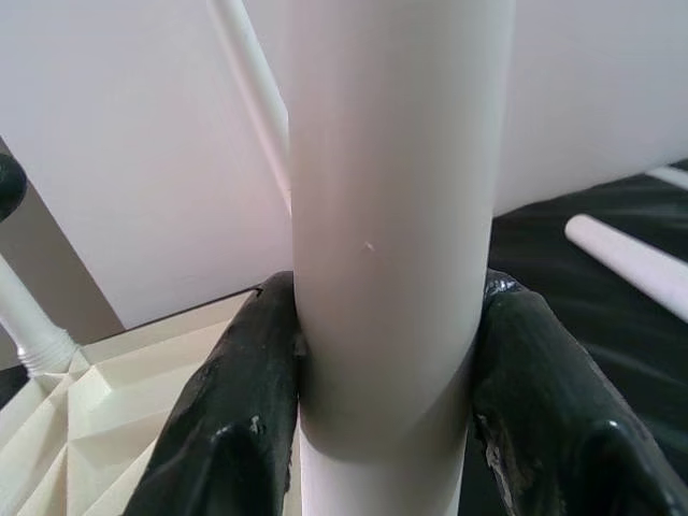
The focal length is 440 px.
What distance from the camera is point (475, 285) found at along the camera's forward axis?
6.8cm

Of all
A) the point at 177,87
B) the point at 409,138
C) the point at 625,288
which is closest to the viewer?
the point at 409,138

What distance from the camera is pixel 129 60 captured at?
488 millimetres

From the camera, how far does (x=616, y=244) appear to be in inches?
14.64

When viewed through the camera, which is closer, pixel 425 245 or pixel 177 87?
pixel 425 245

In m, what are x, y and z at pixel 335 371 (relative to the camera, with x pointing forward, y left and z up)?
(0.070, 0.001, -0.019)

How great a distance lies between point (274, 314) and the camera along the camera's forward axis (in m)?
0.07

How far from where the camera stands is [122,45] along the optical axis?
479mm

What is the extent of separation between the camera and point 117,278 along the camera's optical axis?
0.63 metres

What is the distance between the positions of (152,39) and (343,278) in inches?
20.36

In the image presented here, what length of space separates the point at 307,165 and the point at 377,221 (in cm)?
1.4

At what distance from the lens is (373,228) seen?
61 mm

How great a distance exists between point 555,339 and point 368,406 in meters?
0.03

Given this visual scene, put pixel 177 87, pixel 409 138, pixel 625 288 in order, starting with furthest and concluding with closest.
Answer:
pixel 177 87, pixel 625 288, pixel 409 138

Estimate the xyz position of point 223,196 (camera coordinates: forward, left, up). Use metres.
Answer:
(0.560, 0.154, 0.075)

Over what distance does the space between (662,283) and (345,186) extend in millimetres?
340

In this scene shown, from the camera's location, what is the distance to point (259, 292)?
0.08 meters

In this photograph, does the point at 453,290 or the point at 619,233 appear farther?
the point at 619,233

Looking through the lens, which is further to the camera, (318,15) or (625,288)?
(625,288)

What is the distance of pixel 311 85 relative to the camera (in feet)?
0.20

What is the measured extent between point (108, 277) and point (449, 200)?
677 mm

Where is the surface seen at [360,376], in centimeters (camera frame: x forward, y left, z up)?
(6.9, -0.3, -2.0)
